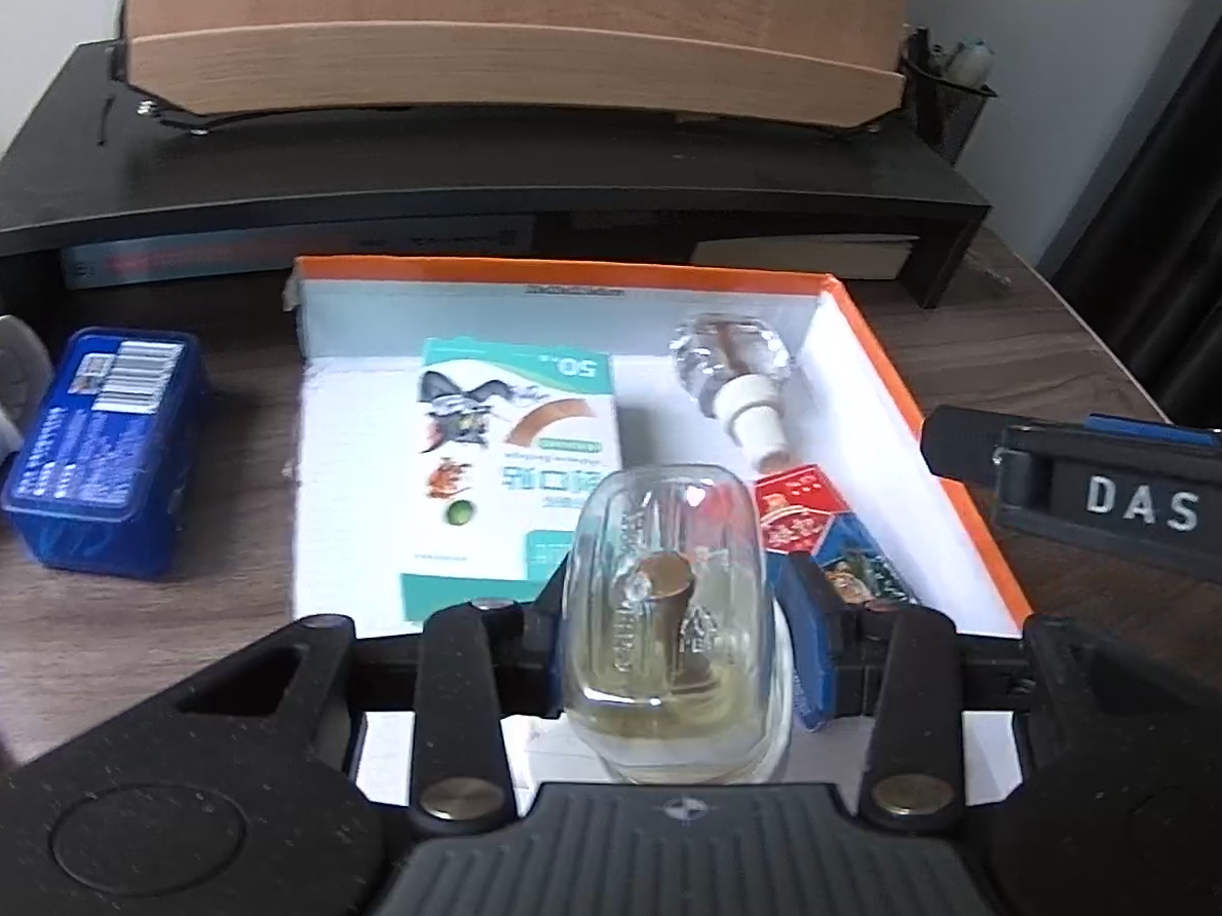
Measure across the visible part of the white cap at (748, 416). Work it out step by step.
True span ≈ 3.9 cm
Edge pixels: (741, 375), (758, 469)
Apparent span = sqrt((758 - 741)^2 + (469 - 375)^2) = 96 px
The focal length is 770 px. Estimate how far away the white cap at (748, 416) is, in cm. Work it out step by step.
Distance = focal length * true span / apparent span = 770 * 3.9 / 96 = 31.3 cm
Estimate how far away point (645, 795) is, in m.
0.06
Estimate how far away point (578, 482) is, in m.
0.24
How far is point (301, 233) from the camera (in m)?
0.31
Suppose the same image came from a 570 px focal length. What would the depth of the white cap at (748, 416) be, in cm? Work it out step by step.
Distance = focal length * true span / apparent span = 570 * 3.9 / 96 = 23.2 cm
